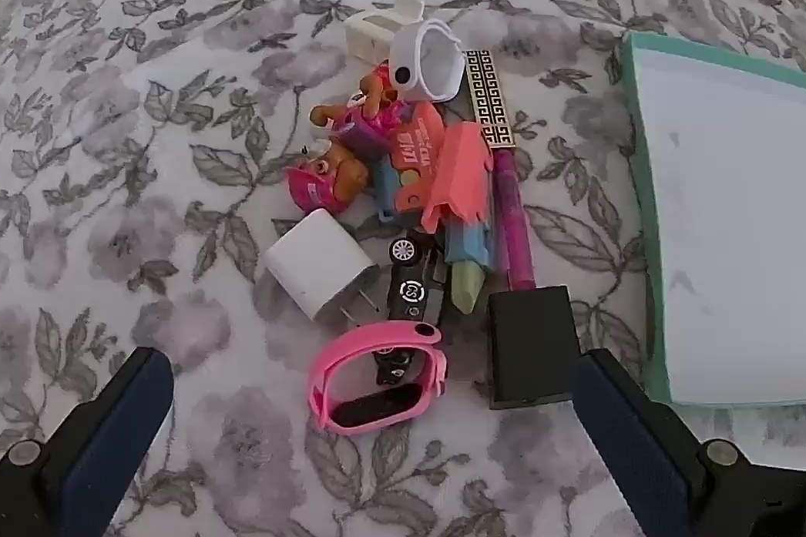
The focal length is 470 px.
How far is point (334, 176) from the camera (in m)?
0.24
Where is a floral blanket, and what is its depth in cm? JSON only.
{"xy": [82, 196], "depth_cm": 30.6}
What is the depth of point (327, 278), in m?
0.23
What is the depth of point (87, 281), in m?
0.27
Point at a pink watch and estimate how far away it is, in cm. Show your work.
Position in the image: (403, 401)
Opposite edges: (308, 390), (446, 360)
Apparent size = sqrt((446 - 308)**2 + (390 - 360)**2) = 141 px
Real size ~ 6.2 cm
Distance = focal length * real size / apparent size = 470 * 6.2 / 141 = 20.7 cm
